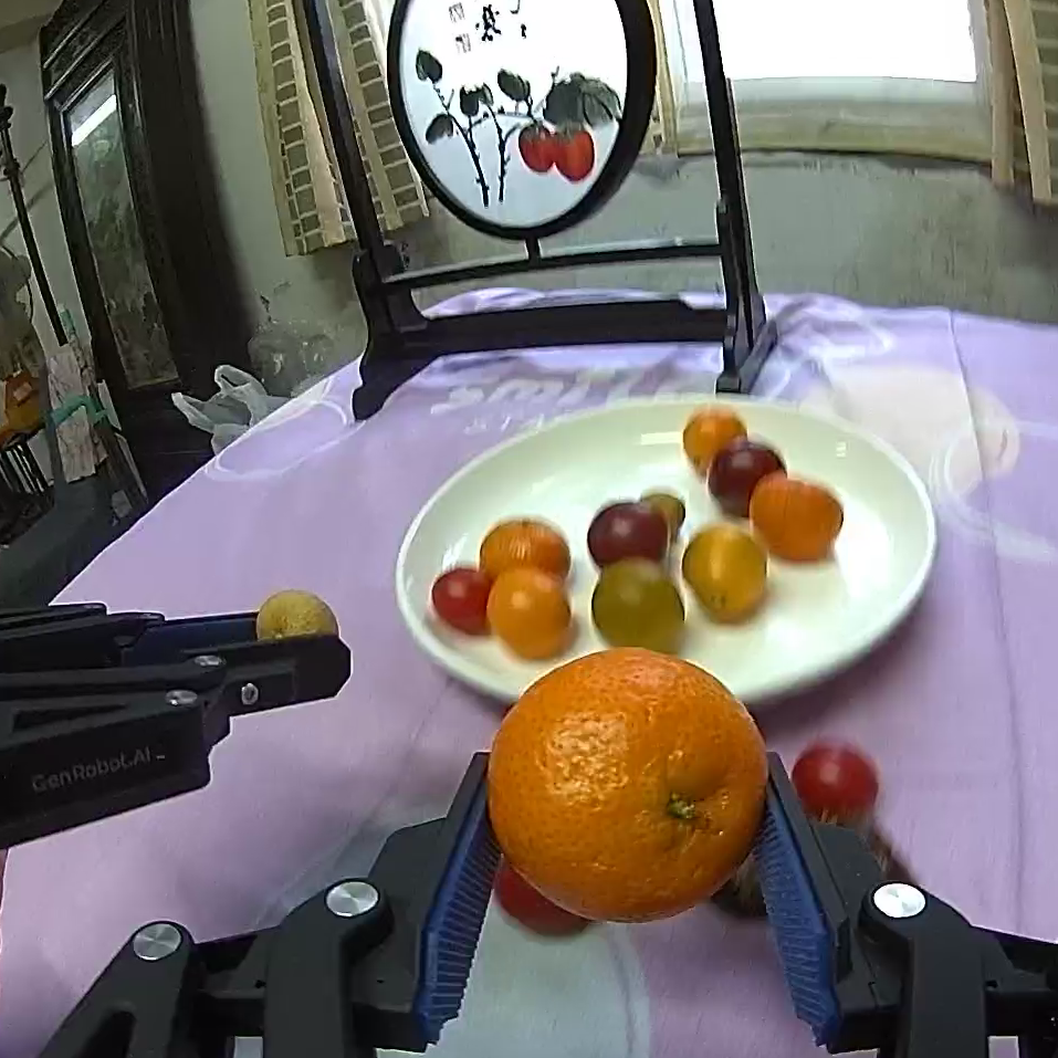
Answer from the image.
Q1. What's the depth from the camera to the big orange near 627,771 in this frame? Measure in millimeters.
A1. Roughly 95mm

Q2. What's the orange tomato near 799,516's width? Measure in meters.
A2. Roughly 0.043m

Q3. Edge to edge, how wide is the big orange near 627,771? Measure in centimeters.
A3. Roughly 4.3cm

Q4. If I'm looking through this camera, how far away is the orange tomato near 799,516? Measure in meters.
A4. Roughly 0.302m

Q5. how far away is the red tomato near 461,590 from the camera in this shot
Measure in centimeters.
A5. Roughly 29.4cm

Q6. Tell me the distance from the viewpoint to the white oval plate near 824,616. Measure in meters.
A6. Roughly 0.288m

